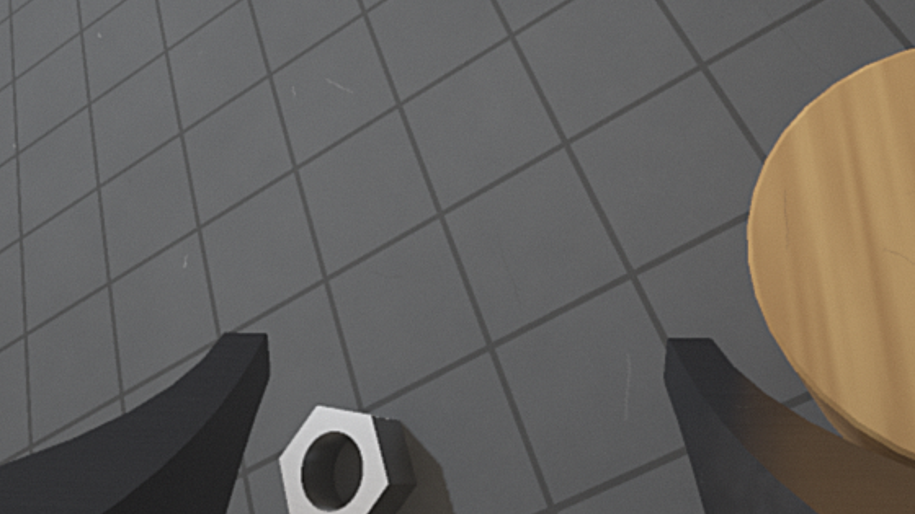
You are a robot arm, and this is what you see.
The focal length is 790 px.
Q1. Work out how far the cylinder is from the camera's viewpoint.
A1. 8.6 cm

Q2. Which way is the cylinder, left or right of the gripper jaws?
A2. Right

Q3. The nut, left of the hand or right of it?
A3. Left

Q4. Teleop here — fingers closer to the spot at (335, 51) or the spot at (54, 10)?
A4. The spot at (335, 51)

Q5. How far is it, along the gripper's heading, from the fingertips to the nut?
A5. 6.4 cm

